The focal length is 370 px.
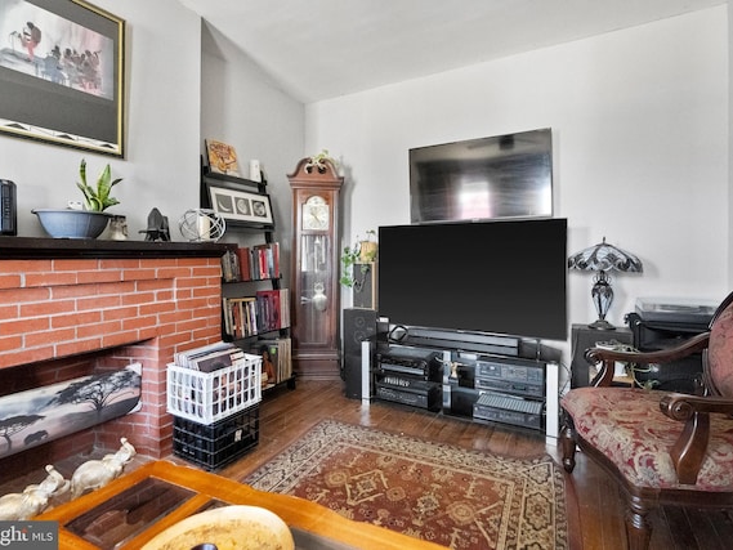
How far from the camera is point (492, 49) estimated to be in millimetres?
2640

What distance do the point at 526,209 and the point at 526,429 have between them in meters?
1.46

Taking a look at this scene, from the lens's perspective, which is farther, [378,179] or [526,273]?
[378,179]

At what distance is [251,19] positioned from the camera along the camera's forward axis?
2.42 m

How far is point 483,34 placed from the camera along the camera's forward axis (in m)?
2.47

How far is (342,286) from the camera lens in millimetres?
3410

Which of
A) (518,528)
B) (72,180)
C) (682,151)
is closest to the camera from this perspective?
(518,528)

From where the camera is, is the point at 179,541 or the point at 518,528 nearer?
the point at 179,541

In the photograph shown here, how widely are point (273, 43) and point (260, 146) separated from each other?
0.81 metres

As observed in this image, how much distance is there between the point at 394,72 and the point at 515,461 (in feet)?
9.50

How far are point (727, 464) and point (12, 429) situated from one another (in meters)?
2.59

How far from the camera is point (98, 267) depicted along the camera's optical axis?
1.70 metres

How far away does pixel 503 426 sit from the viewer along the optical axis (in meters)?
2.32

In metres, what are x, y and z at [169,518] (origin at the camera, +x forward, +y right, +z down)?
(0.97, -0.50, 0.62)

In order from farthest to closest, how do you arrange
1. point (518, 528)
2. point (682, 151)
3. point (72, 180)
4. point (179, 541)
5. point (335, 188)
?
1. point (335, 188)
2. point (682, 151)
3. point (72, 180)
4. point (518, 528)
5. point (179, 541)

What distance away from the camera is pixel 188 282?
2.10 metres

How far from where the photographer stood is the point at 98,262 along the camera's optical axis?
170 cm

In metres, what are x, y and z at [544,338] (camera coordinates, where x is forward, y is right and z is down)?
(2.25, 1.10, 0.39)

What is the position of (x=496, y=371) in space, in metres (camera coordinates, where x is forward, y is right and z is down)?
(2.33, 0.83, 0.62)

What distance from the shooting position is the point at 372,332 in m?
2.86

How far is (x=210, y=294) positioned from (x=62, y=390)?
0.78 meters

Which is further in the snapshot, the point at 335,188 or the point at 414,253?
the point at 335,188

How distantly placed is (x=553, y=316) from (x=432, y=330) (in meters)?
0.82
